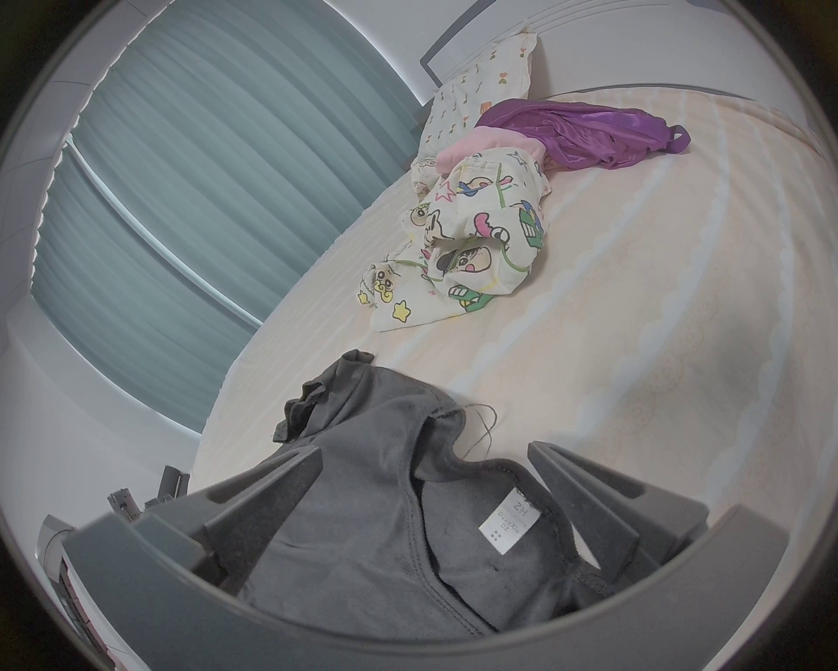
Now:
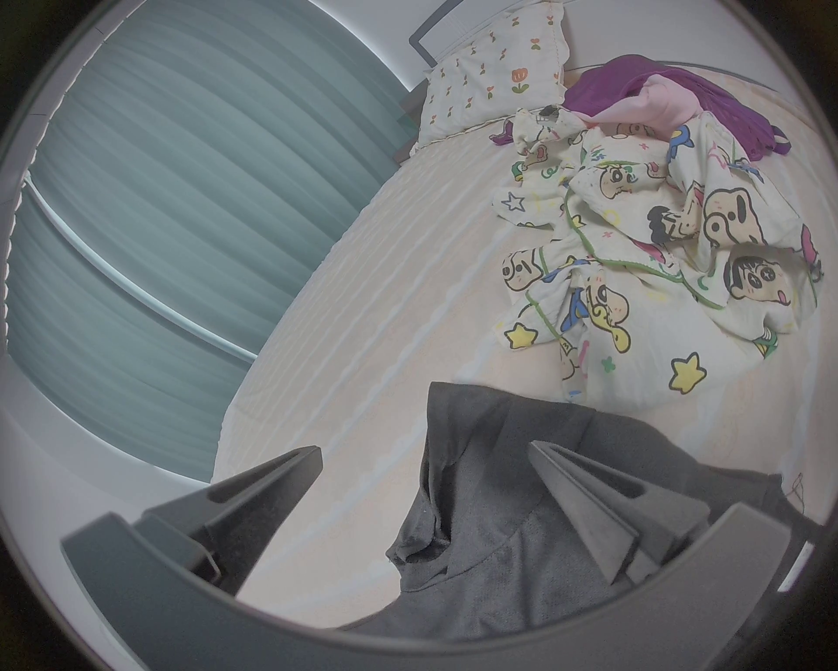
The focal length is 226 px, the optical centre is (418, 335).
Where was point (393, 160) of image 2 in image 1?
[401, 167]
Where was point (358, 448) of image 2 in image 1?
[299, 360]
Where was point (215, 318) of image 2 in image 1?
[231, 285]
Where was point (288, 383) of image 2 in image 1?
[277, 334]
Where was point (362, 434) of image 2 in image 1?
[302, 353]
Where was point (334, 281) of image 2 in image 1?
[324, 266]
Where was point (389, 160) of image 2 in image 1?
[398, 167]
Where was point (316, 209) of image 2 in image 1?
[328, 203]
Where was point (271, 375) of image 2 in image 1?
[268, 331]
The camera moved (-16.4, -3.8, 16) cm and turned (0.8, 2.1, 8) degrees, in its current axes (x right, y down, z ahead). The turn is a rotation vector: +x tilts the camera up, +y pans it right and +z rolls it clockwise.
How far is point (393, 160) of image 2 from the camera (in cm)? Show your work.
In image 1: (401, 167)
Lens distortion: too large to triangulate
Depth ≈ 110.2 cm
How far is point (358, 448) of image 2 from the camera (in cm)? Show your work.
In image 1: (299, 360)
Lens distortion: too large to triangulate
Depth ≈ 22.2 cm
